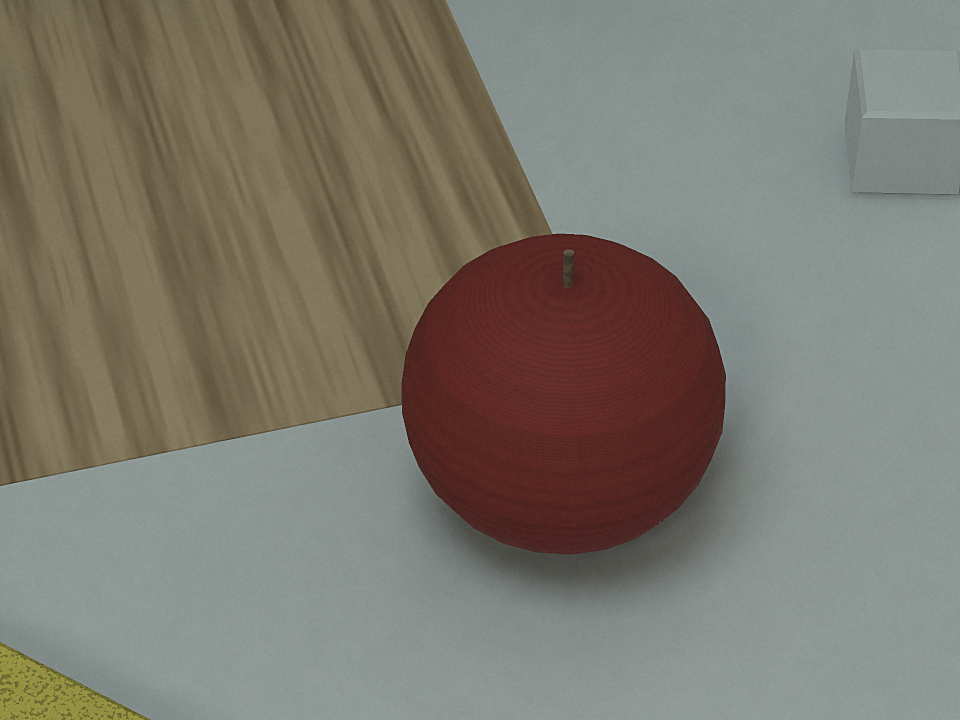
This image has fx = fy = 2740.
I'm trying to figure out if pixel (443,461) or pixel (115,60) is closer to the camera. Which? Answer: I'd say pixel (443,461).
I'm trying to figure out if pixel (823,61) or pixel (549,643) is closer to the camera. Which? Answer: I'd say pixel (549,643).
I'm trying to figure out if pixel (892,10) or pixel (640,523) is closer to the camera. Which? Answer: I'd say pixel (640,523).
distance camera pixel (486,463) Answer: I'd say 64.7 centimetres.
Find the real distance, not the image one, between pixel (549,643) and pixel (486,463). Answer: roughly 5.2 centimetres
